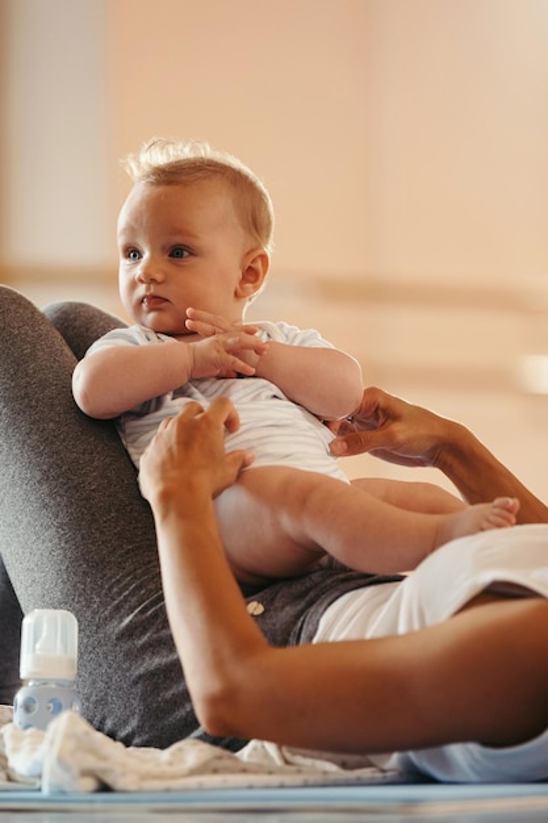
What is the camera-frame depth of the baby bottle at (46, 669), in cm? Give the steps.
Opposite edges: (48, 609), (43, 730)
Real size parallel to the image plane ~ 11.5 cm
Apparent size = sqrt((48 - 43)**2 + (730 - 609)**2) = 121 px
Focal length ~ 2070 px
Depth = focal length * real size / apparent size = 2070 * 11.5 / 121 = 196.7 cm
